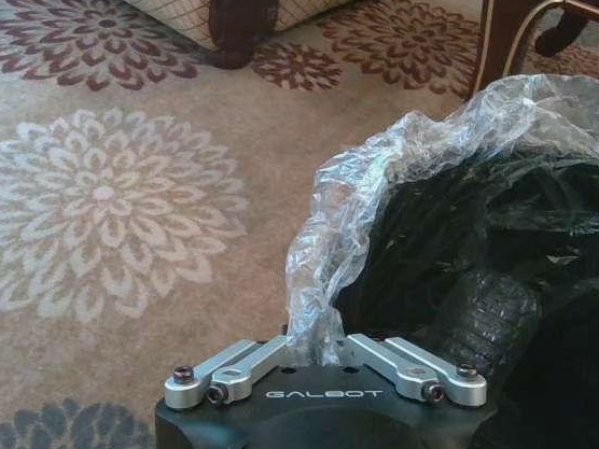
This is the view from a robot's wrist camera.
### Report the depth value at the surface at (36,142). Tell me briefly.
In camera coordinates, the surface at (36,142) has a depth of 0.710 metres.

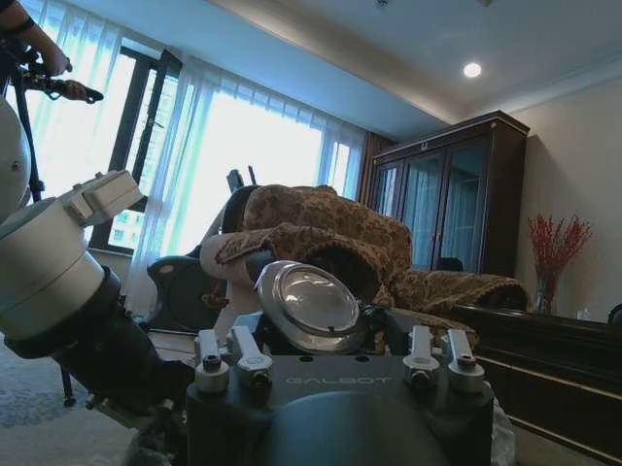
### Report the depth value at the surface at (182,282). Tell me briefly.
In camera coordinates, the surface at (182,282) has a depth of 2.593 metres.

